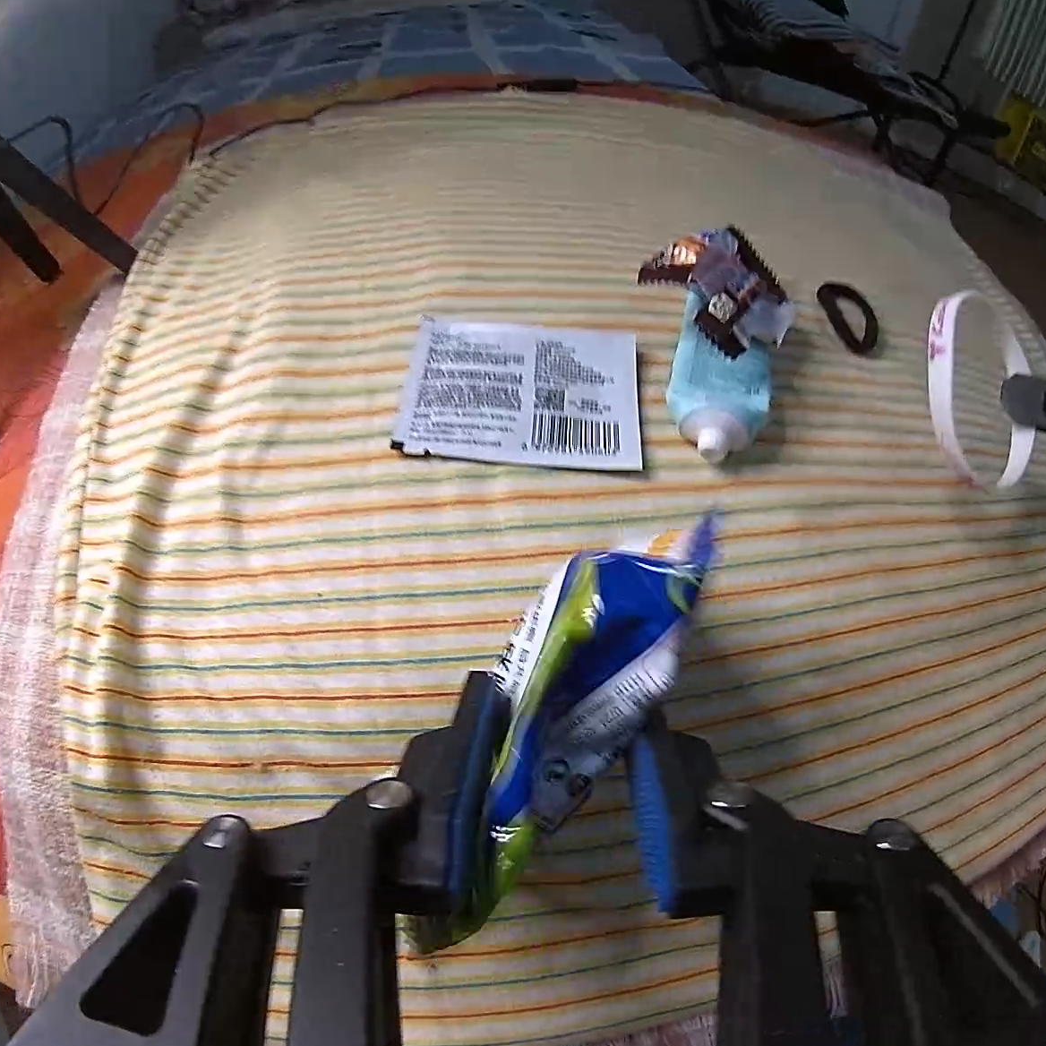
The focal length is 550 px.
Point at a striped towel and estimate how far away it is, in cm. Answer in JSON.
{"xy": [285, 613], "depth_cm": 13.8}
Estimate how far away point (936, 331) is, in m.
0.14
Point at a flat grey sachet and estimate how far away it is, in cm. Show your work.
Pixel: (522, 393)
Endpoints: (403, 386), (641, 404)
Size in the image = sqrt((641 - 403)**2 + (404 - 386)**2) = 239 px
Actual size ~ 7.9 cm
Distance from the camera = focal length * actual size / size in the image = 550 * 7.9 / 239 = 18.2 cm
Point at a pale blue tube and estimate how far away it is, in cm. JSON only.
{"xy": [719, 380], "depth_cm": 17.1}
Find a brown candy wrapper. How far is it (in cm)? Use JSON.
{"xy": [719, 281], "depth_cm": 16.5}
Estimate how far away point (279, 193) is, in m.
0.22
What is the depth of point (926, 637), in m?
0.16
